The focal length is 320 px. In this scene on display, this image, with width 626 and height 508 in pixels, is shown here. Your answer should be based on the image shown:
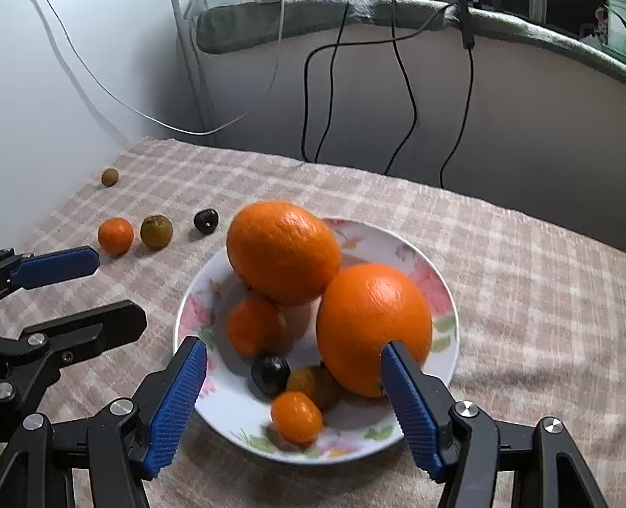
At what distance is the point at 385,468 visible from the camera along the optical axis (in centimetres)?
15.0

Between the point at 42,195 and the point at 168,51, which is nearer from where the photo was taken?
the point at 42,195

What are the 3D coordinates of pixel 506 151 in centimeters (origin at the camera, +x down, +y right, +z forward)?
(-14.2, 27.0, 37.3)

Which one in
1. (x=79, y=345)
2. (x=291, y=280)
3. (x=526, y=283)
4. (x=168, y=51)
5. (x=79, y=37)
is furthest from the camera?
(x=168, y=51)

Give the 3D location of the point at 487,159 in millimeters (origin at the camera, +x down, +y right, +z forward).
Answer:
(-134, 249, 397)

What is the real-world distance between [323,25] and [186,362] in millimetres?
449

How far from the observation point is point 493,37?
0.277 metres

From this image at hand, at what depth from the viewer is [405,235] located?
283mm

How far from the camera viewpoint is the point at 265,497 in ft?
0.461

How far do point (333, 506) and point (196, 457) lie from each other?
0.087 m

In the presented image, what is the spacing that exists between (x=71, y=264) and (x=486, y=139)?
475 millimetres

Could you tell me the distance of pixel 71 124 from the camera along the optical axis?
357 mm

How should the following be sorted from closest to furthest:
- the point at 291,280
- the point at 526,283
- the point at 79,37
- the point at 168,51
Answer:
the point at 291,280, the point at 526,283, the point at 79,37, the point at 168,51

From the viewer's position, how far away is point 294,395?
151 mm

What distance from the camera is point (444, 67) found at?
0.342 metres

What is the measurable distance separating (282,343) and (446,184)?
14.96 inches

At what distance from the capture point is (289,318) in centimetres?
21.4

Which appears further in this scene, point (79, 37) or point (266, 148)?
point (266, 148)

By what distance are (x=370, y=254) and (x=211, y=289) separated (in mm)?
118

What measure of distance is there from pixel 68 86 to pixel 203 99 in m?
0.284

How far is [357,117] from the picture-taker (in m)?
0.454

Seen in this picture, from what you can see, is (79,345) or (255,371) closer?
(79,345)

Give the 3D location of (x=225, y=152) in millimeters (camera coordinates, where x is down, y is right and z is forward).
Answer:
(-137, -116, 409)
